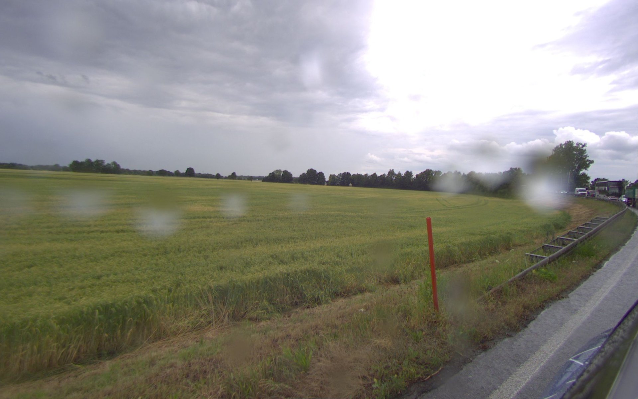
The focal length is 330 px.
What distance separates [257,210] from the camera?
25.8 metres

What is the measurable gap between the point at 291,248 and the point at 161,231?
6.52 meters

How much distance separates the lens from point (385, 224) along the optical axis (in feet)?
67.2

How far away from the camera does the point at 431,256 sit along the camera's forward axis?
10.6 meters

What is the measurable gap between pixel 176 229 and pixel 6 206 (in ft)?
46.6

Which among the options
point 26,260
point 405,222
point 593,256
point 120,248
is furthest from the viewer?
point 405,222

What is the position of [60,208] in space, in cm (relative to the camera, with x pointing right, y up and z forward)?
(-1643, -83, 2129)

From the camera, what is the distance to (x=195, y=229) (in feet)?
49.2

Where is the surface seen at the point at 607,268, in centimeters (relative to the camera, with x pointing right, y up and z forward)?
(597, -143, 674)

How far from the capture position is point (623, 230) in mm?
12902

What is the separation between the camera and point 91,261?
334 inches

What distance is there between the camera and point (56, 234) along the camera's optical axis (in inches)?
492

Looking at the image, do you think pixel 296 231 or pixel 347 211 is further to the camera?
pixel 347 211

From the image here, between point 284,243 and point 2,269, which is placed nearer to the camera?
point 2,269

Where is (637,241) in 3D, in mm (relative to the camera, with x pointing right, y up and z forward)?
(10492, -1422, 10725)

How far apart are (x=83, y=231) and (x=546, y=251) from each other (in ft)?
52.1

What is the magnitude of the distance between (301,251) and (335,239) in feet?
10.7

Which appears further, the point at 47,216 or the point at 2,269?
the point at 47,216

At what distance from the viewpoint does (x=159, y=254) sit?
31.2 ft

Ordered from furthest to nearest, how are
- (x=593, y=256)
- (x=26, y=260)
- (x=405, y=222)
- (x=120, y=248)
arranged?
1. (x=405, y=222)
2. (x=120, y=248)
3. (x=26, y=260)
4. (x=593, y=256)

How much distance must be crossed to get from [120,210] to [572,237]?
2371 centimetres

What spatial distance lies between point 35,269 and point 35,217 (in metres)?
11.3

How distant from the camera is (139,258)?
29.0 ft
